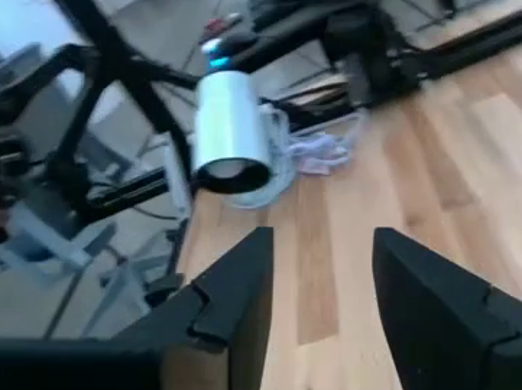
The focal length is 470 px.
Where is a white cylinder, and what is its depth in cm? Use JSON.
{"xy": [232, 143], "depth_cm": 61.4}
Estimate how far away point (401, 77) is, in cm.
74.0
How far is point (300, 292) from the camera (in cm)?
51.9
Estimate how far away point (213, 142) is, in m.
0.619
